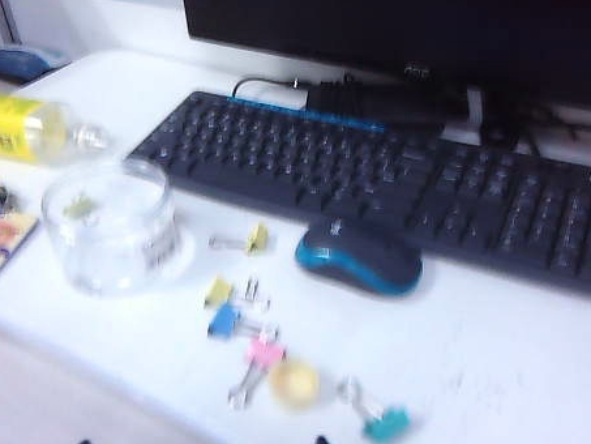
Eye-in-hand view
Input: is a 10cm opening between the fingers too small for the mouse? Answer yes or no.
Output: No.
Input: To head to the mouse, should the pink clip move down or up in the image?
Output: Up.
